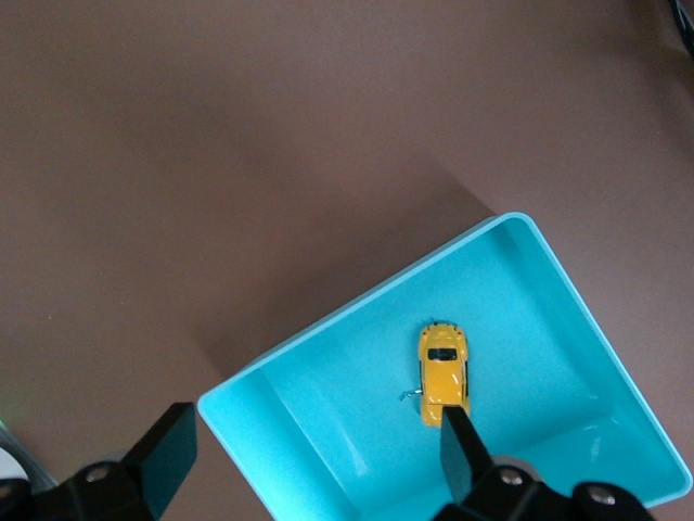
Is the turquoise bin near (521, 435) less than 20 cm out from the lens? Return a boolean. False
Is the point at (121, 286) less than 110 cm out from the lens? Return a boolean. True
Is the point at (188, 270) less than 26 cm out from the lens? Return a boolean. False
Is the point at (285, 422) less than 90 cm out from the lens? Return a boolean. True
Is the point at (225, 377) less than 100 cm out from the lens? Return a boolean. True
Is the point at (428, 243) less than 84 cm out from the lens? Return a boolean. True
